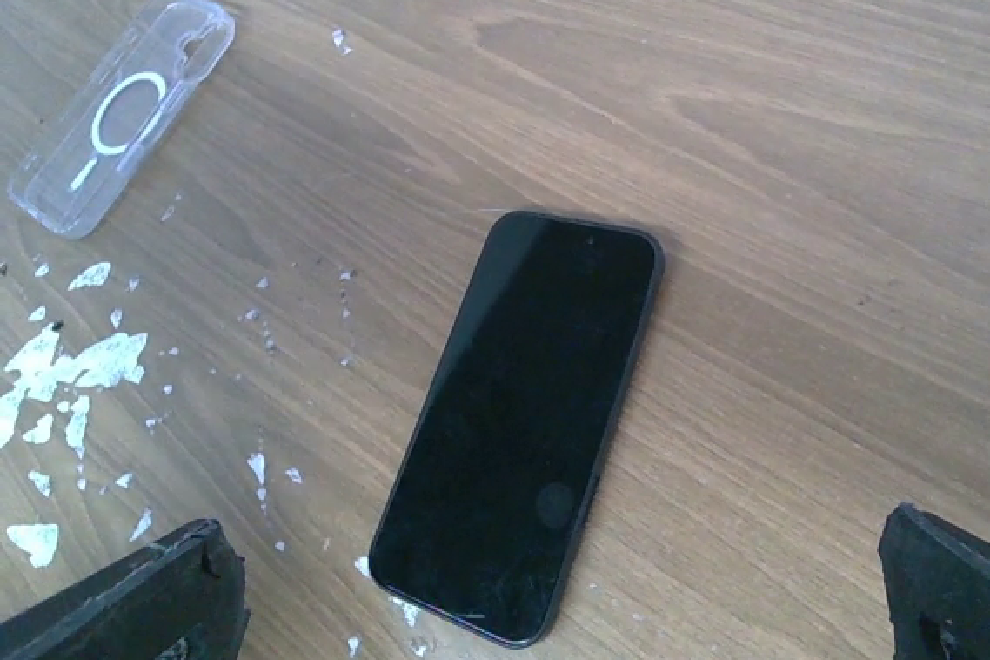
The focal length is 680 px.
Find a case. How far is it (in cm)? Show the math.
Position in the image: (87, 157)
Edges: (39, 219), (206, 1)
Size in pixels = sqrt((206 - 39)^2 + (219 - 1)^2) = 275 px
Real size ≈ 15.7 cm
Depth = focal length * real size / size in pixels = 680 * 15.7 / 275 = 38.8 cm
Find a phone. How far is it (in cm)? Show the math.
Position in the image: (484, 514)
Edges: (450, 619), (578, 222)
Size in pixels = sqrt((578 - 450)^2 + (619 - 222)^2) = 417 px
Real size ≈ 14.5 cm
Depth = focal length * real size / size in pixels = 680 * 14.5 / 417 = 23.6 cm
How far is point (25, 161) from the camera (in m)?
0.398
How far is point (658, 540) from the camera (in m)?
0.216
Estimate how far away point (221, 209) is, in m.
0.334
